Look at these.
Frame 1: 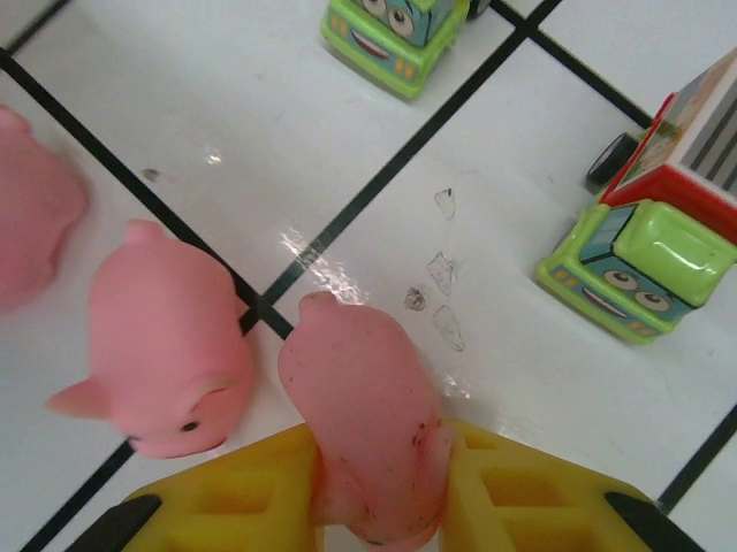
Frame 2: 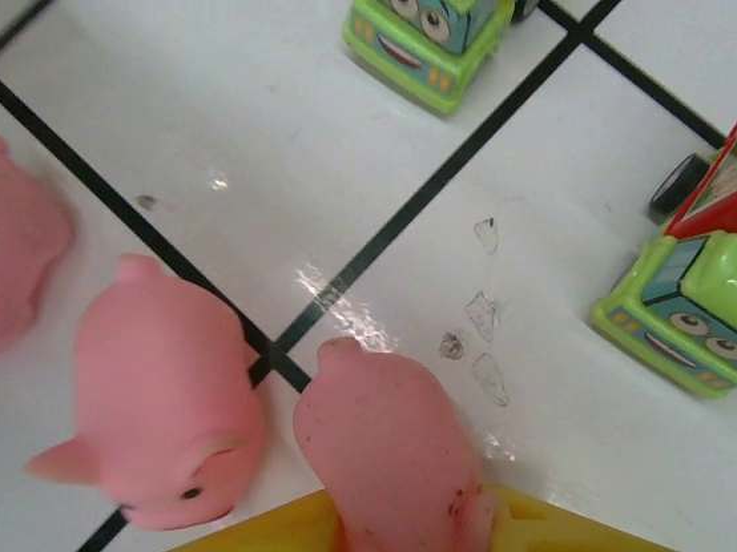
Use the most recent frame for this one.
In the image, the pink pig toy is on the left.
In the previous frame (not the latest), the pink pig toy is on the left.
